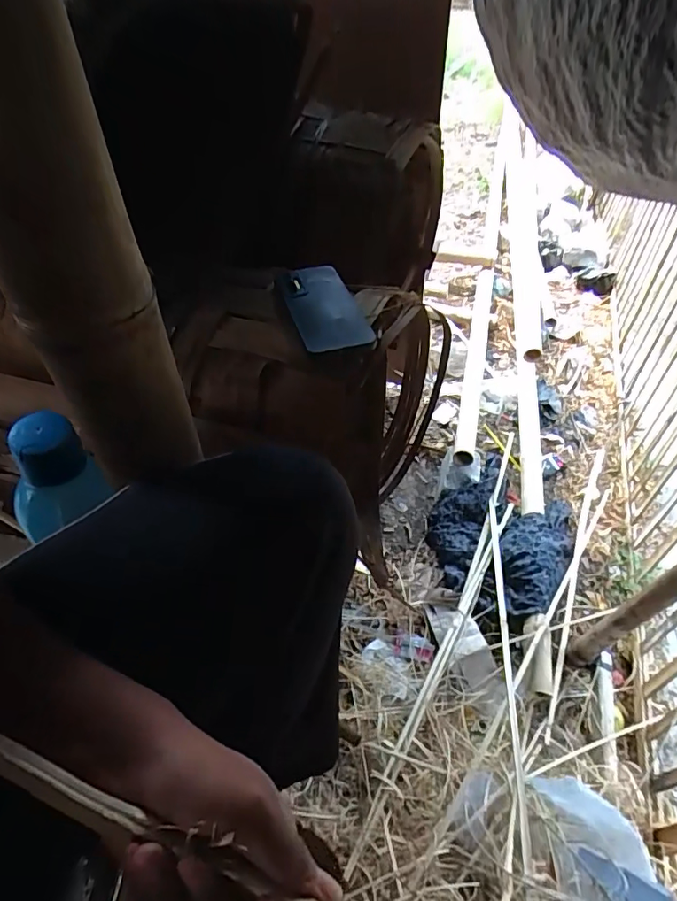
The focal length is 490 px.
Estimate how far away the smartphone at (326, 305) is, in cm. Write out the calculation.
Edge pixels: (304, 268), (346, 349)
Real span parallel to the image plane ≈ 10.2 cm
Span in the image = √((346 - 304)² + (349 - 268)²) = 91 px
Distance from the camera = focal length × real span / span in the image = 490 × 10.2 / 91 = 54.9 cm
